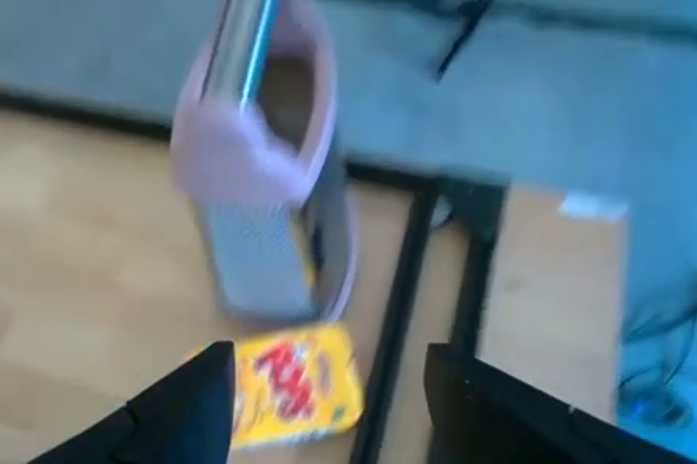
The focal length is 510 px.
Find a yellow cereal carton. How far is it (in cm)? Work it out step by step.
Pixel: (298, 402)
Endpoints: (283, 333), (300, 438)
Size in pixels = sqrt((300 - 283)**2 + (438 - 333)**2) = 106 px
Real size ~ 7.7 cm
Depth = focal length * real size / size in pixels = 510 * 7.7 / 106 = 37.0 cm
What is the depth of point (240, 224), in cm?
28.3
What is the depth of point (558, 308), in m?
0.408
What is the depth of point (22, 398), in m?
0.421
